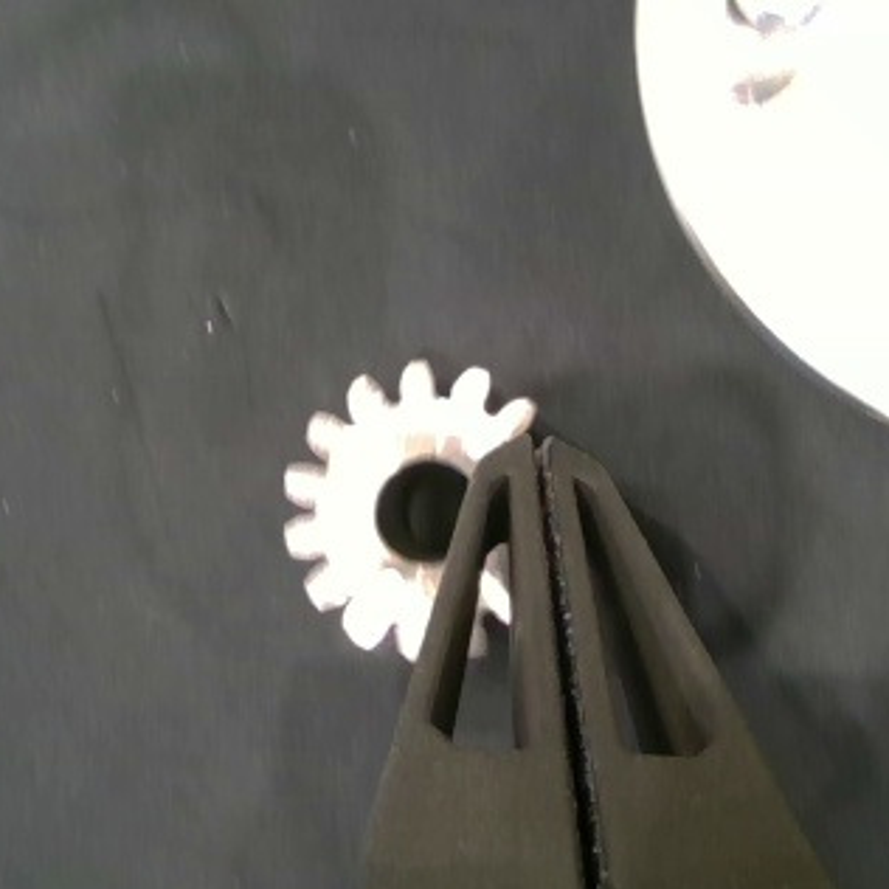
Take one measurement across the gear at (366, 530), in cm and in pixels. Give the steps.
True size ≈ 4.1 cm
Edge pixels: (328, 608), (435, 391)
Size in the image = sqrt((435 - 328)^2 + (608 - 391)^2) = 242 px
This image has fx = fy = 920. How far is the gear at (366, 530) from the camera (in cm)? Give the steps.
Depth = focal length * true size / size in the image = 920 * 4.1 / 242 = 15.6 cm
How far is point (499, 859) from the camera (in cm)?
7.0
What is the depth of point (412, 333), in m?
0.154
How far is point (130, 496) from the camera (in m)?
0.159
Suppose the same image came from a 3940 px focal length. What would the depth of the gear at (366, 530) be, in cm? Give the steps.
Depth = focal length * true size / size in the image = 3940 * 4.1 / 242 = 66.8 cm
